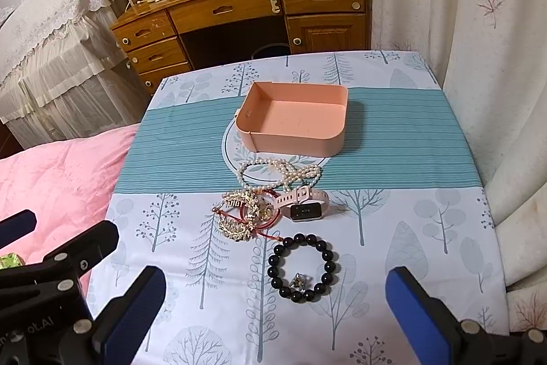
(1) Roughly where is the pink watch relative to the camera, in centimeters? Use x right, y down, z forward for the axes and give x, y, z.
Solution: 2.4, 1.9, 37.3
